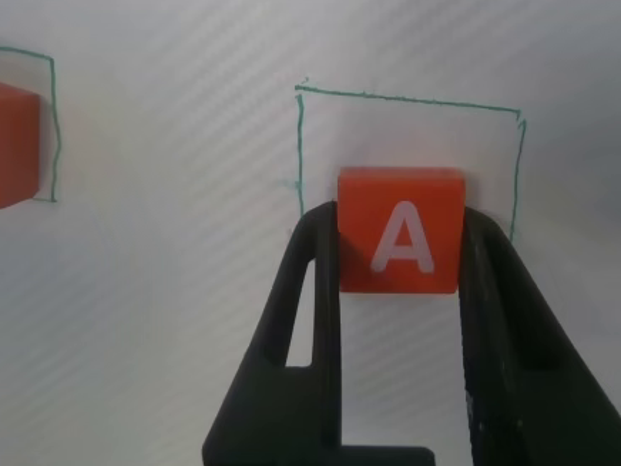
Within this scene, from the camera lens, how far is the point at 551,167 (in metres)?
0.112

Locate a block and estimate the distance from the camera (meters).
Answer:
(400, 231), 0.110 meters

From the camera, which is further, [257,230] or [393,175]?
[257,230]

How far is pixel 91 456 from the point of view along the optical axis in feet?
0.590

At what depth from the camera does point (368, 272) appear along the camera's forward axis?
0.375ft

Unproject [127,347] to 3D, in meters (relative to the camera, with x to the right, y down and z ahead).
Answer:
(-0.060, 0.038, 0.158)

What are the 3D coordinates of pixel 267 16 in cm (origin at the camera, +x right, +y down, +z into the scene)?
(-1.0, -5.2, 11.3)

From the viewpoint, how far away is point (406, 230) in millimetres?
110

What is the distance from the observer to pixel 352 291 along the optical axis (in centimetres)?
11.6

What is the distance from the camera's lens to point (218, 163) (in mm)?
129

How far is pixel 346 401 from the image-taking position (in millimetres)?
150

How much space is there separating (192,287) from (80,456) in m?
0.092

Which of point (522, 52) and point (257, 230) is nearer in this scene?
point (522, 52)

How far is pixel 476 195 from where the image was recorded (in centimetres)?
11.8

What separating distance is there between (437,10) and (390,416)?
0.120m

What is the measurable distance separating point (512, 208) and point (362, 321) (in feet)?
0.177

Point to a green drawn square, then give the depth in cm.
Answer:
(409, 100), 11.3 cm

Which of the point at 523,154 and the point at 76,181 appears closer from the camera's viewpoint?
the point at 523,154

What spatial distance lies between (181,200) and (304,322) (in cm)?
5.1
